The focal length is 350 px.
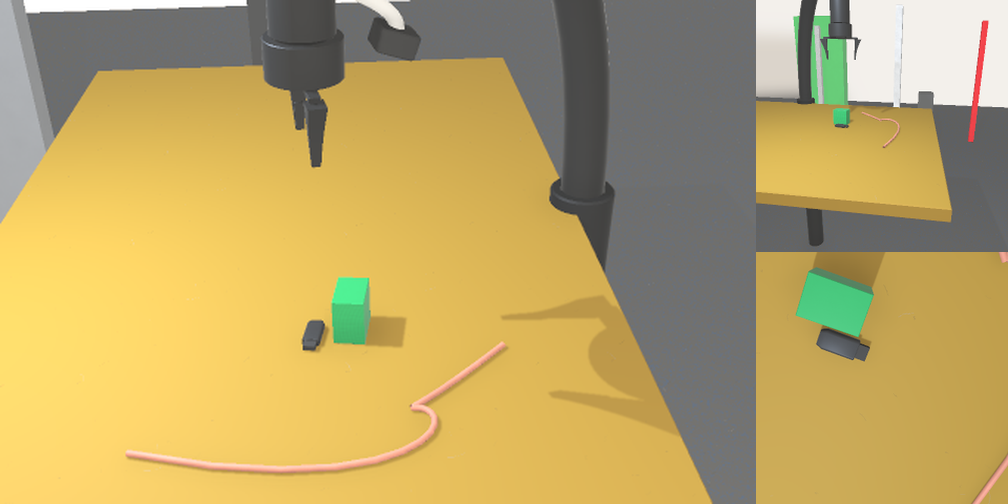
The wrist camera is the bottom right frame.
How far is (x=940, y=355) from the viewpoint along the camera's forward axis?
1.138ft

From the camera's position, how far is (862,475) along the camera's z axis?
0.39 metres

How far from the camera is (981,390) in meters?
0.36

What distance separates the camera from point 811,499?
399 millimetres

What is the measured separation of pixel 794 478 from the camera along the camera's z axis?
38.7cm

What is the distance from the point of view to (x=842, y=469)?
387 mm

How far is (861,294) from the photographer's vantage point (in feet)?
0.88

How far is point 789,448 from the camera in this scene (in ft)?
1.23
